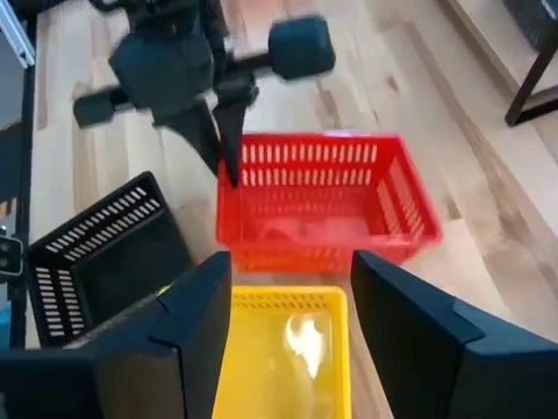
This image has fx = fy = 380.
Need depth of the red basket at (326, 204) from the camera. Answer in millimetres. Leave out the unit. 354
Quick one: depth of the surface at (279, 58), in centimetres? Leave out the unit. 21.9
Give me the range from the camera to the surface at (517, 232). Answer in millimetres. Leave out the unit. 319
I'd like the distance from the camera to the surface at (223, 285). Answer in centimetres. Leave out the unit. 8.6
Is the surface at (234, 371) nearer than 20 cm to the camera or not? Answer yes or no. No
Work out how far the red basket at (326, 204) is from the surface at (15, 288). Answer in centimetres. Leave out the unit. 36.0
